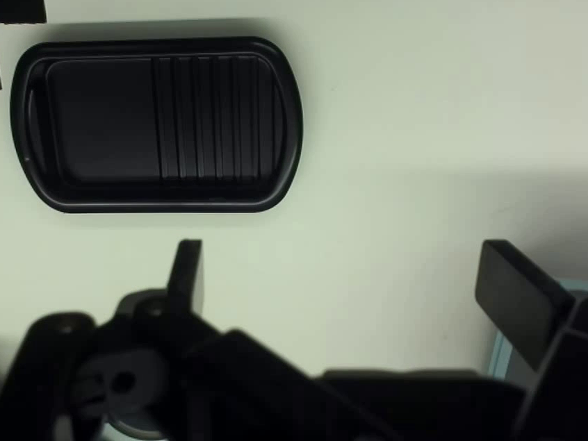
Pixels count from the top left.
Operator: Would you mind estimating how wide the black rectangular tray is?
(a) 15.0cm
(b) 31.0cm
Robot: a
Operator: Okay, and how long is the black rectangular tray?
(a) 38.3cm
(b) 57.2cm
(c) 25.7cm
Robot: c
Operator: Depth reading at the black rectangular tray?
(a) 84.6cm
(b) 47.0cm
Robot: b
